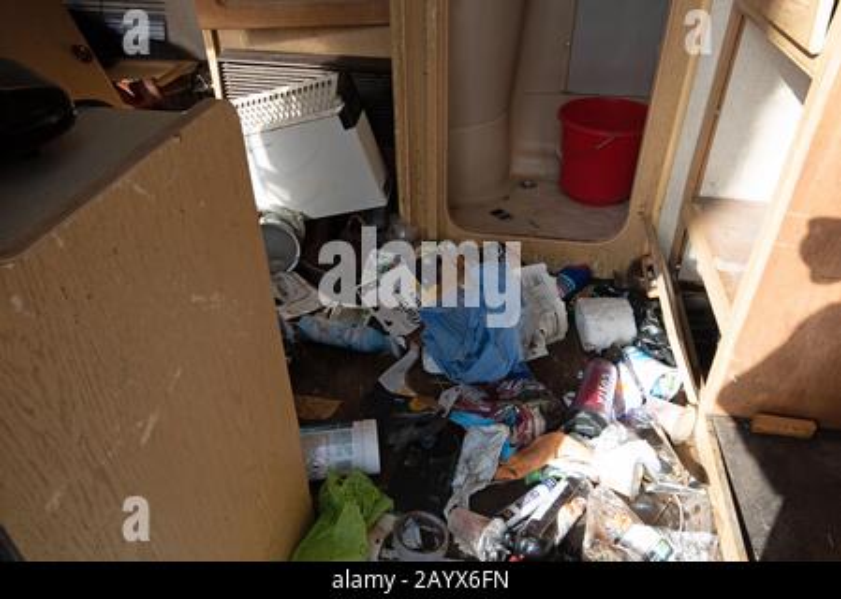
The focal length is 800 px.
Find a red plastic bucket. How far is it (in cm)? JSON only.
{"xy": [600, 148], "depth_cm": 219.4}
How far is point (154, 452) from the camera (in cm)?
100.2
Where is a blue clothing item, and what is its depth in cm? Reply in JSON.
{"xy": [471, 345], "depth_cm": 175.9}
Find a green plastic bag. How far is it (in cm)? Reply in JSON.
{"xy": [343, 519], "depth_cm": 138.3}
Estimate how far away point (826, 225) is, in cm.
129.4
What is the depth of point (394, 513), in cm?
149.3
